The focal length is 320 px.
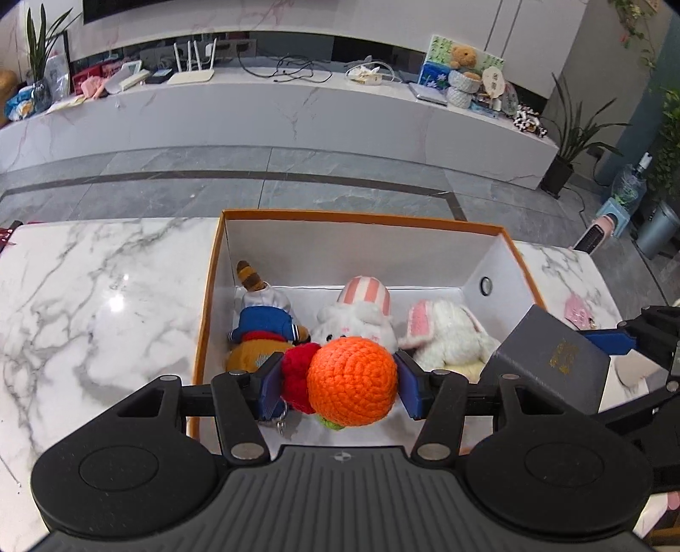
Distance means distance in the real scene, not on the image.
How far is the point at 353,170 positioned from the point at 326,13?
0.794 m

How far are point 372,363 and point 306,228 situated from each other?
186 mm

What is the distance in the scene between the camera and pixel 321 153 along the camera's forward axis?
134.4 centimetres

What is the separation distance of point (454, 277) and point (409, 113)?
43.62 inches

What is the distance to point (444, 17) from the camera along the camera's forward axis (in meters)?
1.033

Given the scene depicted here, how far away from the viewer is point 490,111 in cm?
122.4

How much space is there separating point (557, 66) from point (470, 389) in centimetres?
187.1

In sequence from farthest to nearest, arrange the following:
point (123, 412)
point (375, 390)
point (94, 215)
point (94, 215) > point (375, 390) > point (123, 412)

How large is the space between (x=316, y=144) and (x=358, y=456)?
141.4 centimetres

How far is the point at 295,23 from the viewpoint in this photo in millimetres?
1100

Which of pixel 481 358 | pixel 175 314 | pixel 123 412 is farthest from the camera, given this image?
pixel 175 314

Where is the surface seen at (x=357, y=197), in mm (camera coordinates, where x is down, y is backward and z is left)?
(-311, -1179, -64)

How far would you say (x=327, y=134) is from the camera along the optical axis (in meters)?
1.280

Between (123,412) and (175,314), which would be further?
(175,314)

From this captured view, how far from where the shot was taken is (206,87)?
105.0cm

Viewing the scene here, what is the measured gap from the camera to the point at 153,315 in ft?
0.977

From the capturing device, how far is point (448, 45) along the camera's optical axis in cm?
111.4

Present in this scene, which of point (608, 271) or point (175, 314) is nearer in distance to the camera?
point (175, 314)

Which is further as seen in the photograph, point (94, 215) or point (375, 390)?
point (94, 215)

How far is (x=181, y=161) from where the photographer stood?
119.7cm

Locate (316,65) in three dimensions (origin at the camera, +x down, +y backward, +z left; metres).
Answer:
(-1.034, -1.279, 0.116)

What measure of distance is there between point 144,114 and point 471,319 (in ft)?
4.970

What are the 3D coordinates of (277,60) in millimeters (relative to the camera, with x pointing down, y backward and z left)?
(-1063, -1251, 306)
